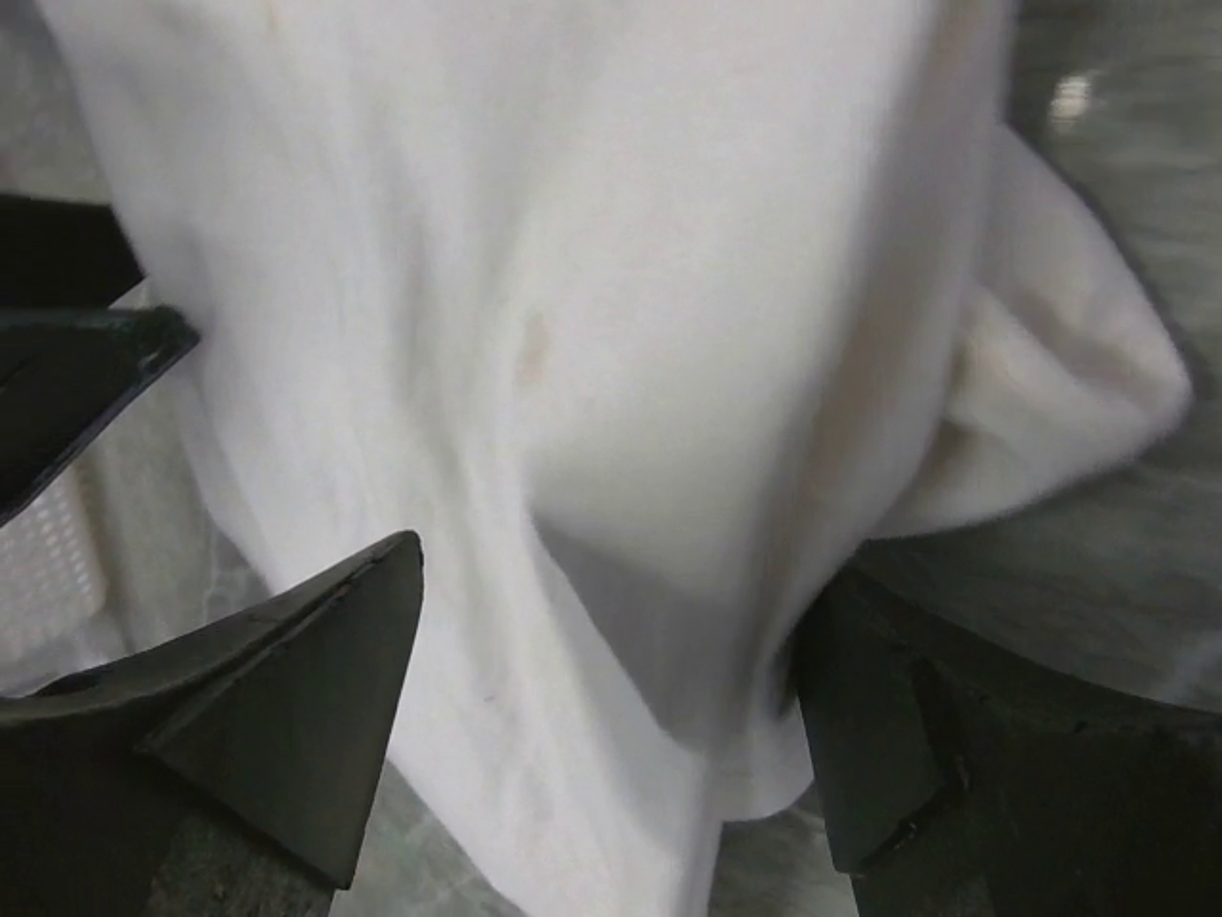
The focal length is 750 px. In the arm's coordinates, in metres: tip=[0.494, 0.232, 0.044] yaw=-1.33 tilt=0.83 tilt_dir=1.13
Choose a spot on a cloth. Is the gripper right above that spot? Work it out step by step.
Cloth: pixel (655, 304)
Spot straight below the gripper: (599, 547)
Error right in the picture: about 0.011 m
Error up in the picture: about 0.049 m
Picture right, in the arm's axes = (cos(yaw), sin(yaw)) = (cos(-1.33), sin(-1.33)) = (0.238, -0.971)
Picture up, in the arm's axes = (-sin(yaw), cos(yaw)) = (0.971, 0.238)
Move = error right * picture right + error up * picture up = 0.011 * (0.238, -0.971) + 0.049 * (0.971, 0.238) = (0.050, 0.001) m
Goal = tip + move = (0.494, 0.232) + (0.050, 0.001) = (0.544, 0.233) m
Length of the move = sqrt(0.050^2 + 0.001^2) = 0.050 m
Lined up (within 0.02 m)? 0.050 >= 0.02, so no
